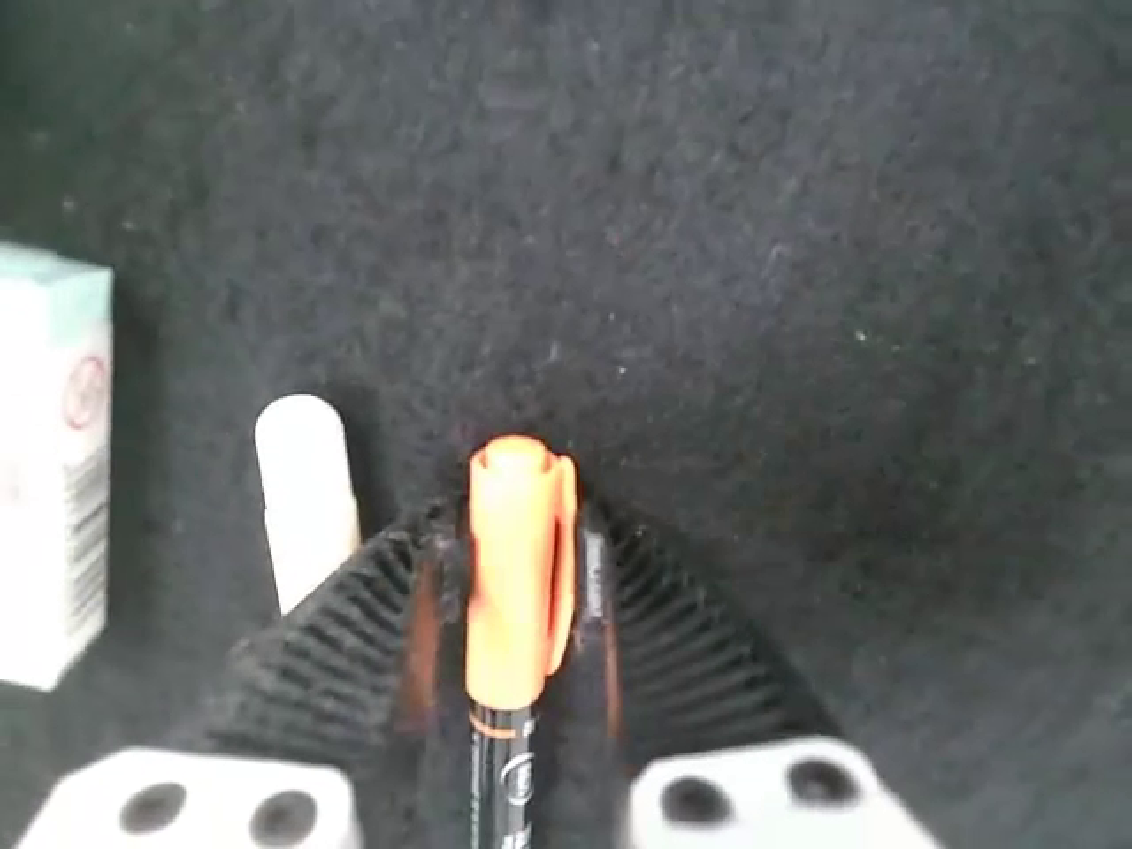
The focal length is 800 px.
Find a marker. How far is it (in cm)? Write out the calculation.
Location: (524, 487)
Opposite edges: (468, 641), (567, 643)
Size in pixels = √((567 - 468)² + (643 - 641)²) = 99 px
Real size ≈ 1.6 cm
Distance = focal length · real size / size in pixels = 800 · 1.6 / 99 = 12.9 cm
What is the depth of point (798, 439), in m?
0.119
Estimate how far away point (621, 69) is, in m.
0.099
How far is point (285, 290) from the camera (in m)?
0.115
